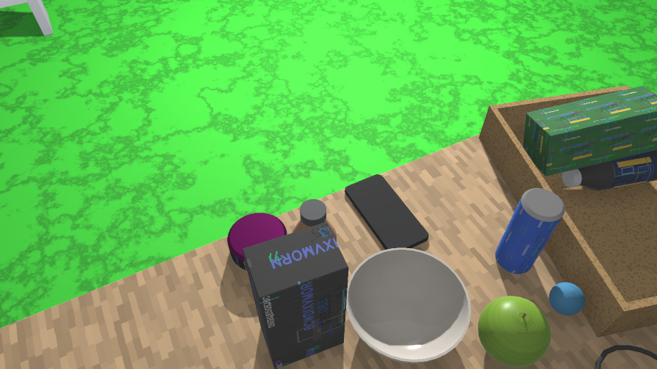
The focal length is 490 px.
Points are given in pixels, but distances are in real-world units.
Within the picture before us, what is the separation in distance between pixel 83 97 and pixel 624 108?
2.252m

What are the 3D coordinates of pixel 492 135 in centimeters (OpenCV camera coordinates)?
(27.6, -8.3, 82.5)

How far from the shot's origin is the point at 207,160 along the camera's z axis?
2036mm

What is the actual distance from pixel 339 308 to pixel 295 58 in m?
2.112

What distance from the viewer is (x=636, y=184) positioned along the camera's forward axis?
2.629ft

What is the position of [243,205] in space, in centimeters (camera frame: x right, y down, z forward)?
(-32.9, 8.0, 188.4)

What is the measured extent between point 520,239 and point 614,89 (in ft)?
1.313

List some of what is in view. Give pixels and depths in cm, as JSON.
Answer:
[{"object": "box", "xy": [299, 293], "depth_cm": 48.7}, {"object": "can", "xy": [529, 230], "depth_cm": 61.8}, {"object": "bowl", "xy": [408, 305], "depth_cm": 65.9}, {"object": "ball", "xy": [567, 299], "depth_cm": 62.8}]

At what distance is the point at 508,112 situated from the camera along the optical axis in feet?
2.716

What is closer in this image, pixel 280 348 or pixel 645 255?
pixel 280 348

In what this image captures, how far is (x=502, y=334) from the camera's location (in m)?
0.568

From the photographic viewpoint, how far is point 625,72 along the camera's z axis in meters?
2.434

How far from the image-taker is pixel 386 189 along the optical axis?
2.582 feet

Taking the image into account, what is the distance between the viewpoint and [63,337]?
0.634 metres

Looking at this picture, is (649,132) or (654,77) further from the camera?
(654,77)

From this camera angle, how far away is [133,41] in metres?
2.600

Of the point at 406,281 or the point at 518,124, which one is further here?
the point at 518,124

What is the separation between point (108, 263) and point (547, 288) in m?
1.496
